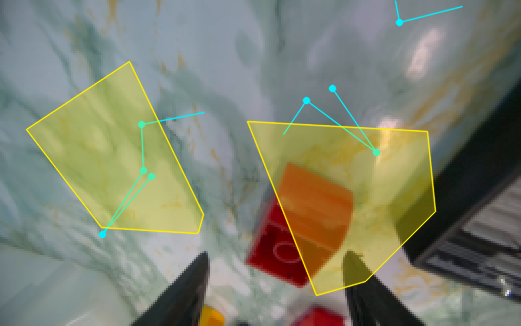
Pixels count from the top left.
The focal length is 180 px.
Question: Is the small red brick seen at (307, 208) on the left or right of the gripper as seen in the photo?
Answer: right

